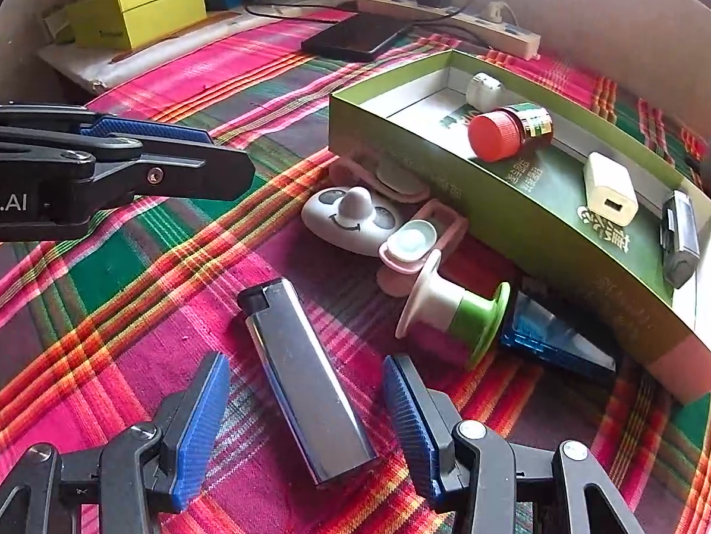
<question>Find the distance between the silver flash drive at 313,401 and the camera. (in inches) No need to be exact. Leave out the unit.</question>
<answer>4</answer>
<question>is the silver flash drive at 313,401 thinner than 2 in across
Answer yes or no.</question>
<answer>yes</answer>
